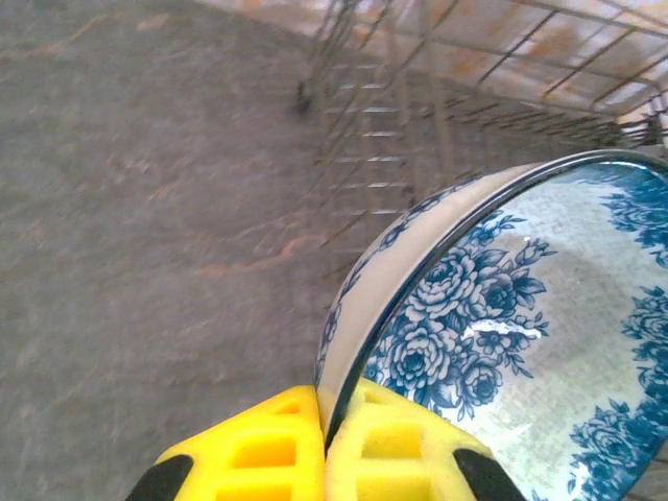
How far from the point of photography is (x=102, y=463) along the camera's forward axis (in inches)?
13.12

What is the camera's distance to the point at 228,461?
0.061 m

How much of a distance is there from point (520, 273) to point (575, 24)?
0.490 m

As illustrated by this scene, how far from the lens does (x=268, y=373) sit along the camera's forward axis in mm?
393

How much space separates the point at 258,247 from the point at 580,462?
33.4 cm

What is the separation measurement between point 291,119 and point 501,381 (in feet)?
1.307

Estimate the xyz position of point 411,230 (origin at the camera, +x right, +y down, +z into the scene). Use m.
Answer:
(0.017, -0.005, 0.087)

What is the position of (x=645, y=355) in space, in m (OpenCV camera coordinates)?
(0.101, 0.033, 0.130)

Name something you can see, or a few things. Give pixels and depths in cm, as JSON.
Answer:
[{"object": "bowl", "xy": [501, 313], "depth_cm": 13.4}, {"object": "rack", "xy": [418, 125], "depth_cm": 52.6}]

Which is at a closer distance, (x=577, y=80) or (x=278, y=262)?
(x=278, y=262)

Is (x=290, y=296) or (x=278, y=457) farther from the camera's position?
(x=290, y=296)

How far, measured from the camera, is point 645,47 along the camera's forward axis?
497mm

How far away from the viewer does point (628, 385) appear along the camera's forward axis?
13.2 cm

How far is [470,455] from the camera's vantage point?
6.1 centimetres

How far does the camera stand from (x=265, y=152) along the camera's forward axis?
0.448 metres

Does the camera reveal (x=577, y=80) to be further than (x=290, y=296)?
Yes

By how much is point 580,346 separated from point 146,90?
17.45 inches

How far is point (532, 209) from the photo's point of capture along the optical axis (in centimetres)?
11.7
